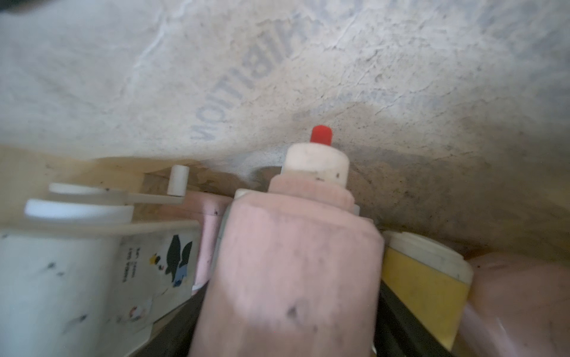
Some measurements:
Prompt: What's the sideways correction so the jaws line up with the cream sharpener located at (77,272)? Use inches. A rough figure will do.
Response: left: 3

